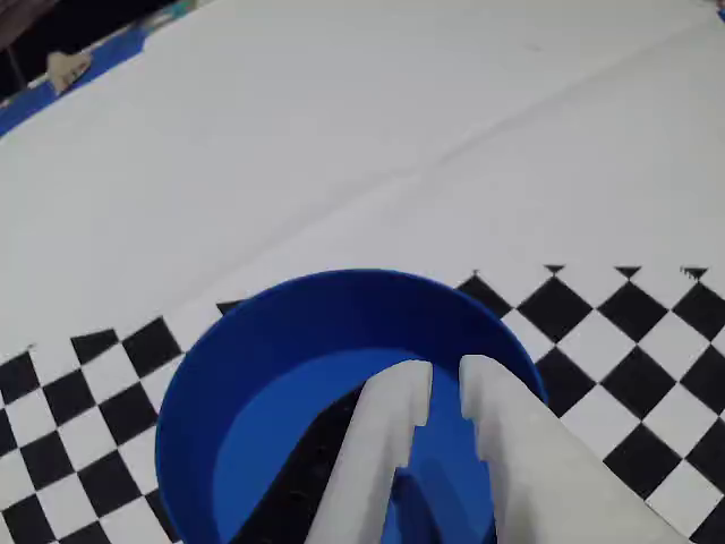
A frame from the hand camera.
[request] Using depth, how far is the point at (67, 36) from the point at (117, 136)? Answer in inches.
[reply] 12.5 inches.
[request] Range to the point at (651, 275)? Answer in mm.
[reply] 212 millimeters.
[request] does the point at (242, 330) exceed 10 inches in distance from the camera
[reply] No.
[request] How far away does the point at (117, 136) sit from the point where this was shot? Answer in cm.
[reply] 29.4 centimeters.
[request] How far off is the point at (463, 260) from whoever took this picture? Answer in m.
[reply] 0.224 meters.
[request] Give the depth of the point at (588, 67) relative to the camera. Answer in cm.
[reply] 30.3 centimeters.
